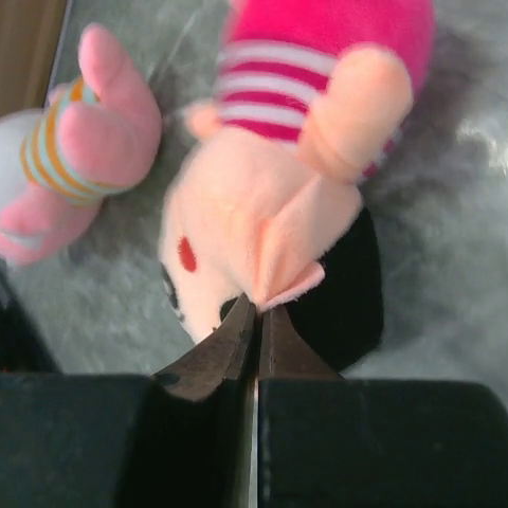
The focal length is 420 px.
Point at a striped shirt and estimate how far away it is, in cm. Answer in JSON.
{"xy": [270, 82], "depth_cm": 15.2}
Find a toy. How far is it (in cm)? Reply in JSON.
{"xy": [39, 171], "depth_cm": 26.4}
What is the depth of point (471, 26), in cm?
17.4
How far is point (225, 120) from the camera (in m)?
0.163
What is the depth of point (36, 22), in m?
0.387
